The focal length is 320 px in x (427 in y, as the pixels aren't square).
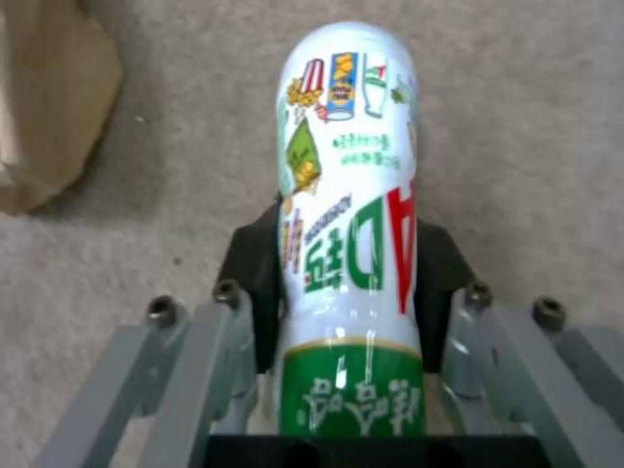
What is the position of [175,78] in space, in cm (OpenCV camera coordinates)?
(-7.9, -6.7, 18.2)

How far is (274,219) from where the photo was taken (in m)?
0.114

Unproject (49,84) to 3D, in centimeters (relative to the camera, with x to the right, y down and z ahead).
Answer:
(-12.5, -5.3, 14.9)

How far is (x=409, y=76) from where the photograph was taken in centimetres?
11.1

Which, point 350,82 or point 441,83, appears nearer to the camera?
point 350,82

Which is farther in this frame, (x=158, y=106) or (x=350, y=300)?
(x=158, y=106)

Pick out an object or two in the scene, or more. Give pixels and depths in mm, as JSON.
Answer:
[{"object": "small bottle", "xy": [348, 195], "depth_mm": 95}]

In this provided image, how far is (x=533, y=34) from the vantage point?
17.7cm

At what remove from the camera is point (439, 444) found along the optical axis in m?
0.054

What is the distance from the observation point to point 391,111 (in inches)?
4.06

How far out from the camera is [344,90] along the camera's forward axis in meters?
0.103

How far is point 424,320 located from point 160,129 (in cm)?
15.6

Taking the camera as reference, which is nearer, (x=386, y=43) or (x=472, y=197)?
(x=386, y=43)

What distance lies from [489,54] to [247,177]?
0.143 meters

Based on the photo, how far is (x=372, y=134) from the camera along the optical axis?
100 millimetres

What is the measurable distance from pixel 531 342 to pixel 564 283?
108mm

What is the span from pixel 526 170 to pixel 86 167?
0.234m

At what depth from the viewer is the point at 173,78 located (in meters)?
0.182
